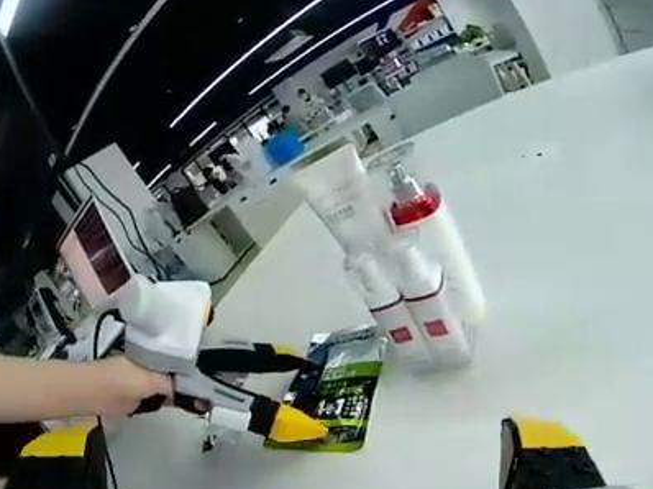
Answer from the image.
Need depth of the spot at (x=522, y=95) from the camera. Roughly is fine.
81 cm.
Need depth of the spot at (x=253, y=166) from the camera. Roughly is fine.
305 cm.
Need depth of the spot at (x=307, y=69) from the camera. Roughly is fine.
492 cm.
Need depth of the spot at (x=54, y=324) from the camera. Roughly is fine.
110 cm.
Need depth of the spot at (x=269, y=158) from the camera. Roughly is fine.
303 cm.
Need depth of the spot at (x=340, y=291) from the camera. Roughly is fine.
48 cm.
